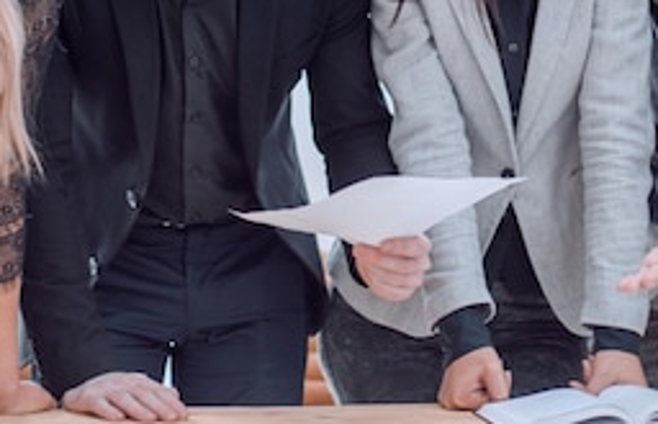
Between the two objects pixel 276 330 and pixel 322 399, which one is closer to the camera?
pixel 276 330

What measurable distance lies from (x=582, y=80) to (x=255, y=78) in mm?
453

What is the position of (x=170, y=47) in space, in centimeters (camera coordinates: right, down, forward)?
(-22, -22, 267)

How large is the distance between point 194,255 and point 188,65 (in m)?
0.26

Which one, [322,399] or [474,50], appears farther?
[322,399]

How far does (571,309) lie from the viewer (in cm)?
273

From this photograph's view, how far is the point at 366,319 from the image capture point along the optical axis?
280 cm

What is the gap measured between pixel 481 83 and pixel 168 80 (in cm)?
43

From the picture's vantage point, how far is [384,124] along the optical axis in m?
2.74

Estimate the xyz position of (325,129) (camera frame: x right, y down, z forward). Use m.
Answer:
(-0.01, -0.12, 2.74)

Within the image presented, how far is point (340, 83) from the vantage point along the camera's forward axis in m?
2.71

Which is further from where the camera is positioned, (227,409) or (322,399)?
(322,399)

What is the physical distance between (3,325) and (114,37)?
1.53ft

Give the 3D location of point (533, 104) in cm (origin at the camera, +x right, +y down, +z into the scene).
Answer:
(28, -15, 267)

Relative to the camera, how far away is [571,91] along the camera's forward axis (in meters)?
2.68

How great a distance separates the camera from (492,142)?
2679 mm

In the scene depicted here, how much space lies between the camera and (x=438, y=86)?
8.69ft

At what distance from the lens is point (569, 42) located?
2666mm

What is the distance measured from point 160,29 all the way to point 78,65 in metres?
0.13

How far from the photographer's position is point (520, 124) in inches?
106

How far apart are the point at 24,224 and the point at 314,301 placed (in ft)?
1.62
